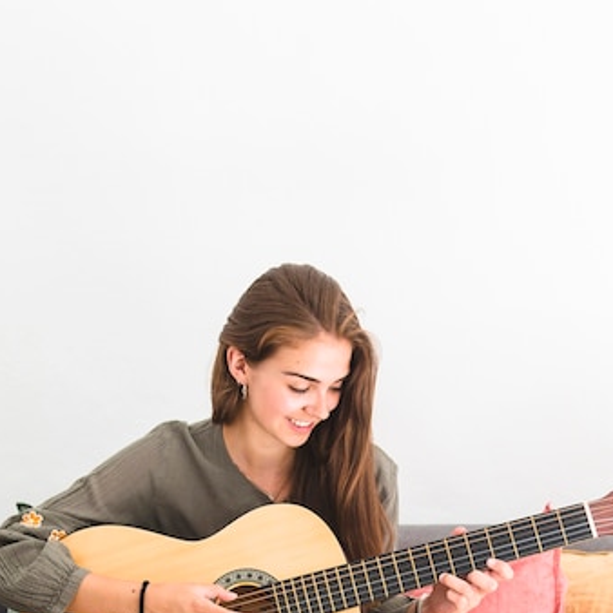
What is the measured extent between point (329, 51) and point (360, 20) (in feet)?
0.30

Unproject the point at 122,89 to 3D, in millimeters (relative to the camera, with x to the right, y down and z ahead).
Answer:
(-380, -448, 2342)

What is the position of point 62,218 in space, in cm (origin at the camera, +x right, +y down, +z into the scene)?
(-51, -18, 235)

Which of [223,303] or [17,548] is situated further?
[223,303]

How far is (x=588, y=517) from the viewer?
5.24ft

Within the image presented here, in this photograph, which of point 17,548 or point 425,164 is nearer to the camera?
point 17,548

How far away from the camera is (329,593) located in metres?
1.71

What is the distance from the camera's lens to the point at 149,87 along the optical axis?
2344 mm

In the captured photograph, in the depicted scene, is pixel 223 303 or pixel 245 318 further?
pixel 223 303

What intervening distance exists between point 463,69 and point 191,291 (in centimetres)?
73

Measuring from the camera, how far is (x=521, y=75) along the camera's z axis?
2.38 metres

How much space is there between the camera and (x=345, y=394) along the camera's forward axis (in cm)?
186

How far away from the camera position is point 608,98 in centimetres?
239

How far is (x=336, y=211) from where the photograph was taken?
93.9 inches

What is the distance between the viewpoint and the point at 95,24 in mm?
2329

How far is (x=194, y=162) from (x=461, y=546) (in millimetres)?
1060

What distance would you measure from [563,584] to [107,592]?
0.81 m

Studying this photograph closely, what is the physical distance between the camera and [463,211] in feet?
7.86

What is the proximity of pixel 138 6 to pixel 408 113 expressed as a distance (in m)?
0.60

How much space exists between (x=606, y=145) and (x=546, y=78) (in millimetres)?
190

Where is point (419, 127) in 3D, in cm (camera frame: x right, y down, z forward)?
(24, -37, 238)
